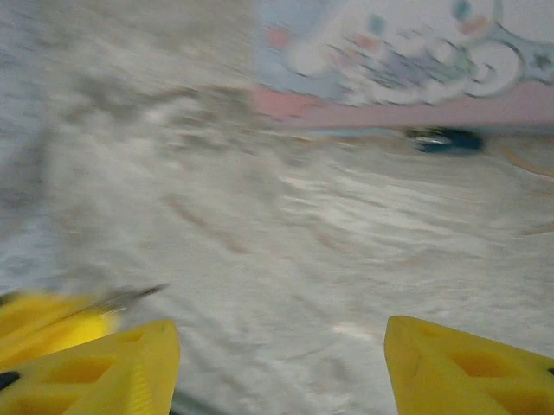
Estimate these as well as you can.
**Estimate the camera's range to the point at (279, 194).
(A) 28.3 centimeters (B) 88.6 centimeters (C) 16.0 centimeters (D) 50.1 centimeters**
(A)

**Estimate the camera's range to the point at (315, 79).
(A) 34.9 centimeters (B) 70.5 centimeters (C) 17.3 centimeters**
(C)

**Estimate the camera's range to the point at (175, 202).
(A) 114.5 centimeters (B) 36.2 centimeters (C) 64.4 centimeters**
(B)

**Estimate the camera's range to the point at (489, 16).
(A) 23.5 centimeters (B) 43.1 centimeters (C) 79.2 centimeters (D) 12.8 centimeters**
(D)

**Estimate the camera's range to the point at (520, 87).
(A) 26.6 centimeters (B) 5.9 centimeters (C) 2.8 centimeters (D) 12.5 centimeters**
(D)

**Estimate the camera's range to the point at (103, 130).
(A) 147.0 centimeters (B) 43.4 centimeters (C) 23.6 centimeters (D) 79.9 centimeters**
(B)

